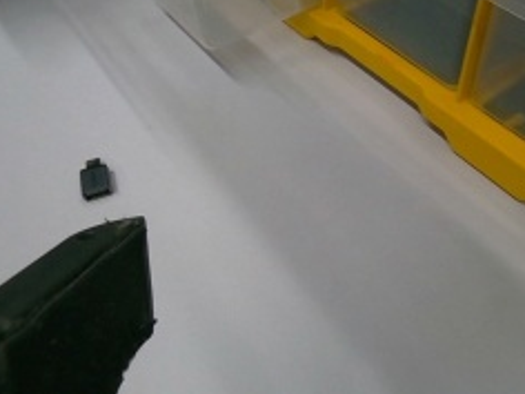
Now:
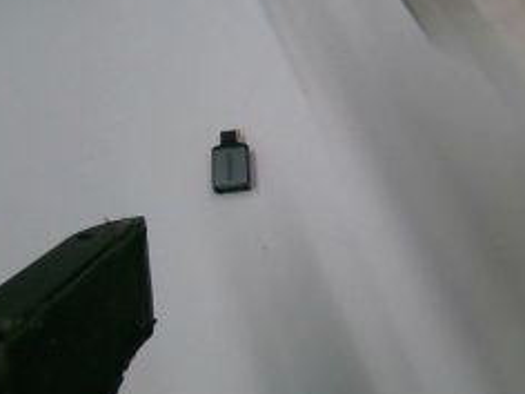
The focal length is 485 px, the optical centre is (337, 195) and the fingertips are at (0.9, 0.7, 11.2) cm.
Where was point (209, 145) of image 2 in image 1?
[78, 168]
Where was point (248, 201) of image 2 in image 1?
[110, 203]
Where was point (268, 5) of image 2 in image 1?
[115, 79]
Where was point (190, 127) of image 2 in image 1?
[61, 159]
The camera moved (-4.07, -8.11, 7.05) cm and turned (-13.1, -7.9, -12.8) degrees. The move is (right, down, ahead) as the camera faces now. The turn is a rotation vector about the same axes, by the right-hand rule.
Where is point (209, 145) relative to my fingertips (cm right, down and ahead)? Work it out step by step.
Same point in image 1: (78, 168)
Lens distortion: small
Without the rotation = (78, 168) rotated by (13.1, 7.9, 12.8) degrees = (172, 9)
Parallax in y = 9 − 145 = -136 px
Pixels from centre = 9 − 195 = -186 px
Depth = (focal length × move down − pixels from centre × move ahead) ÷ parallax = (485 × (-8.11) − (-186) × 7.05) ÷ (-136) = (-3933.35 − (-1311.3)) ÷ (-136) = -2622.05 ÷ (-136) = 19.3 cm
Right of the camera = (x − centre x) × depth ÷ focal length = (209 − 337) × 19.3 ÷ 485 = -5.1 cm
Down from the camera = (y − centre y) × depth ÷ focal length = (145 − 195) × 19.3 ÷ 485 = -2.0 cm
Offset = (right, down, depth) − fingertips = (-5.1, -2.0, 19.3) − (0.9, 0.7, 11.2) = (-6.0, -2.7, 8.1) cm
Would the fingertips close on that exact spot? no
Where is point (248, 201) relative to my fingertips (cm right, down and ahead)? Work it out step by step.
Same point in image 1: (110, 203)
Lens distortion: small
Without the rotation = (110, 203) rotated by (13.1, 7.9, 12.8) degrees = (197, 51)
Parallax in y = 51 − 201 = -150 px
Pixels from centre = 51 − 195 = -144 px
Depth = (focal length × move down − pixels from centre × move ahead) ÷ parallax = (485 × (-8.11) − (-144) × 7.05) ÷ (-150) = (-3933.35 − (-1015.2)) ÷ (-150) = -2918.15 ÷ (-150) = 19.5 cm
Right of the camera = (x − centre x) × depth ÷ focal length = (248 − 337) × 19.5 ÷ 485 = -3.6 cm
Down from the camera = (y − centre y) × depth ÷ focal length = (201 − 195) × 19.5 ÷ 485 = 0.2 cm
Offset = (right, down, depth) − fingertips = (-3.6, 0.2, 19.5) − (0.9, 0.7, 11.2) = (-4.5, -0.5, 8.3) cm
Would the fingertips close on that exact spot? no
